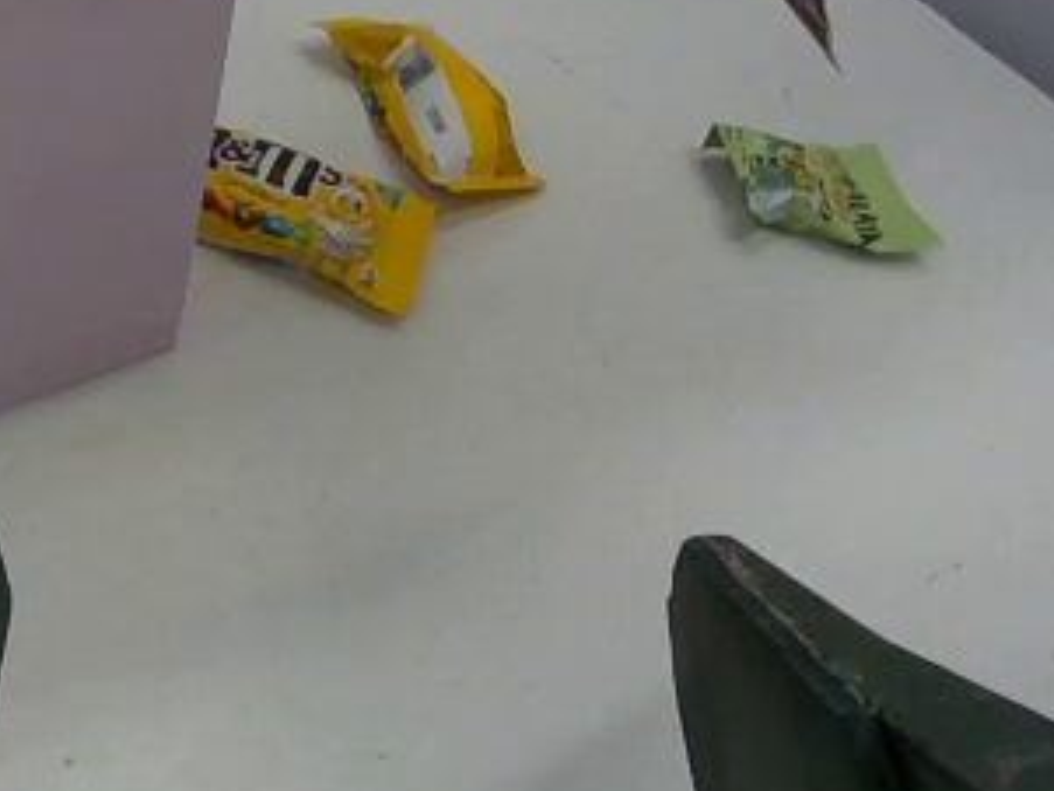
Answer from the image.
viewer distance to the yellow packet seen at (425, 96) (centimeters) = 60.8
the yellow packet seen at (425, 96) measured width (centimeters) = 5.1
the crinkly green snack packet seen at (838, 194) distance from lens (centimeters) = 65.7
